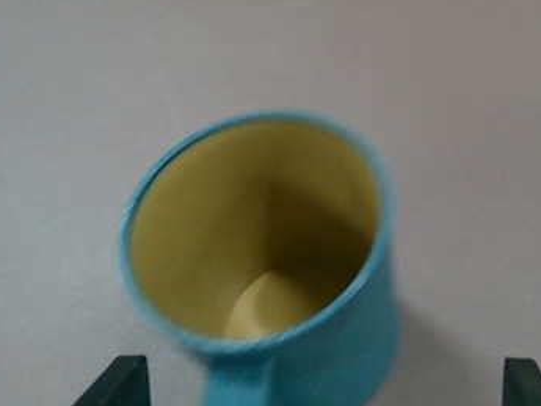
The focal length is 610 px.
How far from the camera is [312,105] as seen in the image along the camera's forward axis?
13.38 inches

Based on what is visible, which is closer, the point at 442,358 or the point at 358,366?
the point at 358,366

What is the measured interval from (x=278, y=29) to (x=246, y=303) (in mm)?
192

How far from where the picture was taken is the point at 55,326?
29.6 centimetres

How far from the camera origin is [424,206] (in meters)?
0.286

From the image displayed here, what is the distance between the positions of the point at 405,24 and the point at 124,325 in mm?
233

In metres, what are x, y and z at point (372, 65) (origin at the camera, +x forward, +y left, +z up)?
(0.348, -0.060, 0.081)

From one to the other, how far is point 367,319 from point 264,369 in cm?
3.6

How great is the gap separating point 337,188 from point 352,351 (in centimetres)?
5.8

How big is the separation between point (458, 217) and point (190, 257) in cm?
12.8

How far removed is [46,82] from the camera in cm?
40.1

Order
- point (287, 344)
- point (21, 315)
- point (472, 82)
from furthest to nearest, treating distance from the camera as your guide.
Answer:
point (472, 82)
point (21, 315)
point (287, 344)

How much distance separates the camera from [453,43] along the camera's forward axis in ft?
1.128

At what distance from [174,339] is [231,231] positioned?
0.078 meters

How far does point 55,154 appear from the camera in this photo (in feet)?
1.185

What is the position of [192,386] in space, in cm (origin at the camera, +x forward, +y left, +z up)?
(26.4, 3.1, -7.5)

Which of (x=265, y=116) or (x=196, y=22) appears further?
(x=196, y=22)

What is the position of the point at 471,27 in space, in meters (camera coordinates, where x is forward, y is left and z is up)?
(0.349, -0.121, 0.106)

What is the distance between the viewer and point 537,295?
248mm

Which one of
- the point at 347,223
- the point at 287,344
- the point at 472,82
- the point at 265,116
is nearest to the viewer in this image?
the point at 287,344

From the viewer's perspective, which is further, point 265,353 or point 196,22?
point 196,22

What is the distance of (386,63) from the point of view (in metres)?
0.346

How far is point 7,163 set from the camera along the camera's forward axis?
1.198 feet
